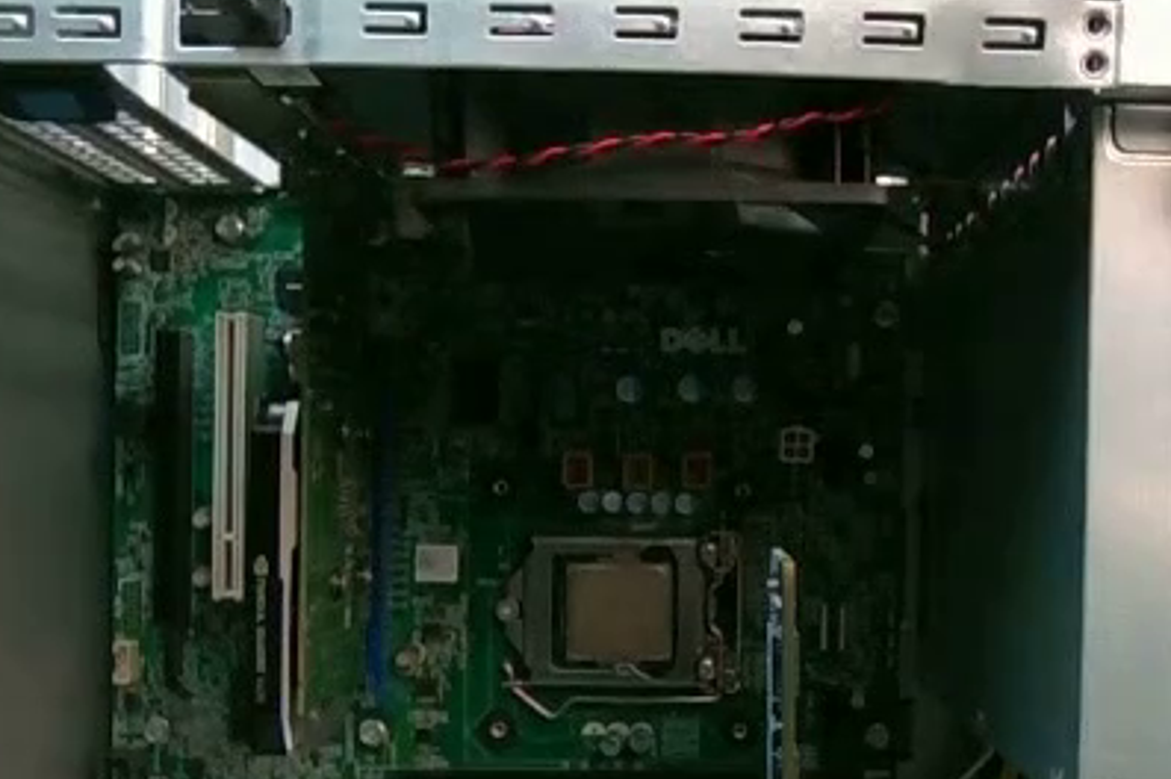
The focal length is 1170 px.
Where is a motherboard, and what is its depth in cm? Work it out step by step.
Location: (464, 476)
Opposite edges: (114, 586), (910, 601)
Apparent span = √((910 - 114)² + (601 - 586)²) = 796 px
Actual span ≈ 24.6 cm
Distance from the camera = focal length · actual span / apparent span = 1170 · 24.6 / 796 = 36.2 cm
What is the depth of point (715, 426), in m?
0.362
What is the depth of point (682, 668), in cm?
35.9
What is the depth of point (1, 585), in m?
0.306
